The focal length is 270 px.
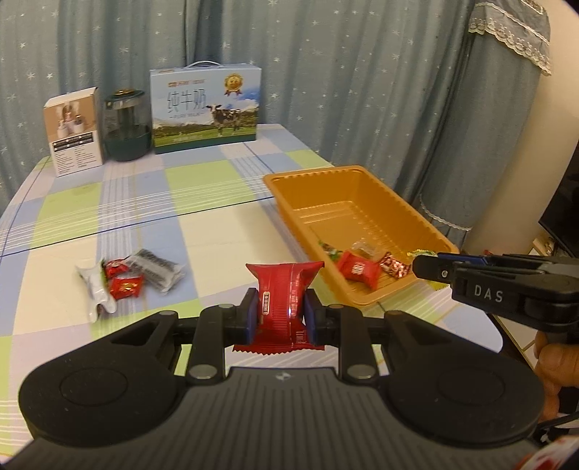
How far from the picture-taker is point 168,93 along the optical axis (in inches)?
21.01

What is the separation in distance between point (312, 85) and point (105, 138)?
0.719 meters

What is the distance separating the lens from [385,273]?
1.286 ft

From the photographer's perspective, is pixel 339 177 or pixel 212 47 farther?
pixel 212 47

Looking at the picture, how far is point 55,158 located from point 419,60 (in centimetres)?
136.3

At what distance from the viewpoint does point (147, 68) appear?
1.978 ft

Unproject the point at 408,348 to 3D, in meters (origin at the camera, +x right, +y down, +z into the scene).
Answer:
(0.037, 0.035, 0.067)

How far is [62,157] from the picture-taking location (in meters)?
0.476

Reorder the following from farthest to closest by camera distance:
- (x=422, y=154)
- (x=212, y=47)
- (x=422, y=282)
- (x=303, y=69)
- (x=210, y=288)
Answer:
(x=422, y=154) → (x=303, y=69) → (x=212, y=47) → (x=422, y=282) → (x=210, y=288)

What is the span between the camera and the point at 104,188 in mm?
479

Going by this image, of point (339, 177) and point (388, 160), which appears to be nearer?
point (339, 177)

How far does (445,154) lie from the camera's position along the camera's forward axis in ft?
3.792

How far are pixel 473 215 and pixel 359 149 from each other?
728 millimetres

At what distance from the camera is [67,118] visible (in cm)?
43.4

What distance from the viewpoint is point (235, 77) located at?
0.585 meters

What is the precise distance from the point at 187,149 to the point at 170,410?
675 mm

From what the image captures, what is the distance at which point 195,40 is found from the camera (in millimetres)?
621

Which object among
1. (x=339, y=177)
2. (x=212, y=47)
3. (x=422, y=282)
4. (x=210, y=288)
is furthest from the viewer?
(x=212, y=47)

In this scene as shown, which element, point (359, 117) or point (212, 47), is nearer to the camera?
point (212, 47)

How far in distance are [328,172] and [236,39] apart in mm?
549

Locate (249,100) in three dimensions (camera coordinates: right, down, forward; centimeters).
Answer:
(-8.4, -32.9, 63.9)

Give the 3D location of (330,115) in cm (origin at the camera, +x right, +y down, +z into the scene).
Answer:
(20.1, -46.9, 103.7)

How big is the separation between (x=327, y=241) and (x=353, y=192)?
14.6cm
